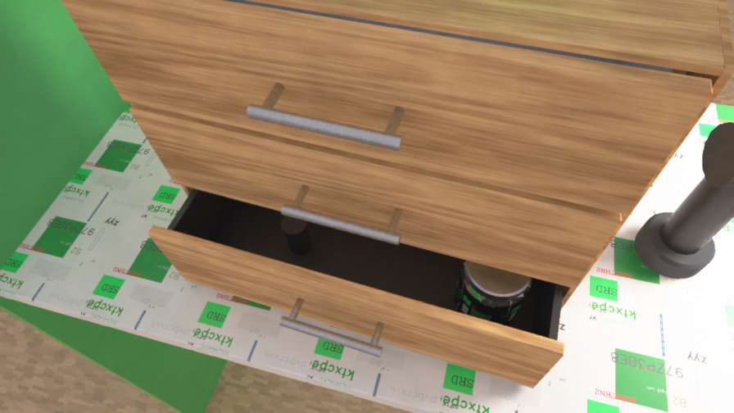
Operator: For the spot at pixel (633, 128) and the spot at pixel (531, 328), which is farther from the camera?
Robot: the spot at pixel (531, 328)
Operator: how far away is the spot at pixel (182, 225) from the camera in this shot
Use cm.
Robot: 57.4cm
Operator: How far apart are the spot at pixel (182, 225) and the spot at pixel (623, 212) in real space, point to point (cm)?
Robot: 46.6cm
